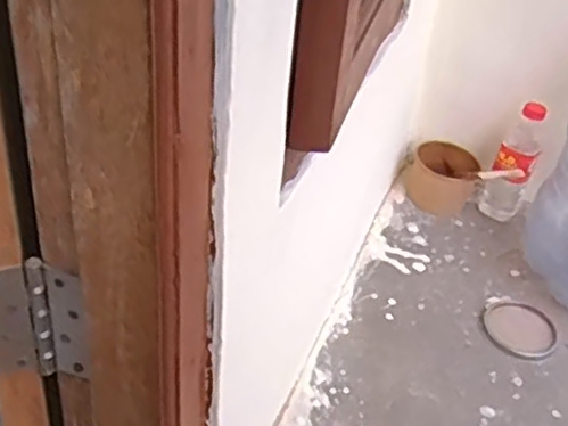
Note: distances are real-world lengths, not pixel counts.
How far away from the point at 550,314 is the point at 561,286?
47 millimetres

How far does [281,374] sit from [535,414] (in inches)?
11.67

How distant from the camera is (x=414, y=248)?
1065 mm

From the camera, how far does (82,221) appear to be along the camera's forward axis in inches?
17.96

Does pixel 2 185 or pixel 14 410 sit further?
pixel 14 410

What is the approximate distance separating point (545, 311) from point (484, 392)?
175 mm

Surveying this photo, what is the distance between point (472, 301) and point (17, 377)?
2.041 feet

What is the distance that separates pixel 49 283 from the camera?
1.684ft

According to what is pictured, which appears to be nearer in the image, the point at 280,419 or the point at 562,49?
the point at 280,419

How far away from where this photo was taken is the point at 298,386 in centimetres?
83.9

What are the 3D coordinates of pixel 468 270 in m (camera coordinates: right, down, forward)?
(0.254, 0.079, 1.037)

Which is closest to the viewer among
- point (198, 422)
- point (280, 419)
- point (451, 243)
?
point (198, 422)

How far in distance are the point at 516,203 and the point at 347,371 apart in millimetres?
415

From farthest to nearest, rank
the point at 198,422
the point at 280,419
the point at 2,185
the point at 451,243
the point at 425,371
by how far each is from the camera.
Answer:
the point at 451,243 > the point at 425,371 > the point at 280,419 > the point at 198,422 > the point at 2,185

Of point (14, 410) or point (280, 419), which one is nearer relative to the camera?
point (14, 410)

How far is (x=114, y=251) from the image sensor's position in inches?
18.24

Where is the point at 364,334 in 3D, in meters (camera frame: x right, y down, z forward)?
(0.099, 0.148, 0.918)

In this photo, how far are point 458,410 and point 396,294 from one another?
18.5cm

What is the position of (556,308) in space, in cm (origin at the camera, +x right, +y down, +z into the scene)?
(35.9, 12.5, 99.5)

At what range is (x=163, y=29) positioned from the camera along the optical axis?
37.0 centimetres

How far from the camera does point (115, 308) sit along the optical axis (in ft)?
1.609

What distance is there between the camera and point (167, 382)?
51.9 centimetres

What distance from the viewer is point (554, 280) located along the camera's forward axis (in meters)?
1.010
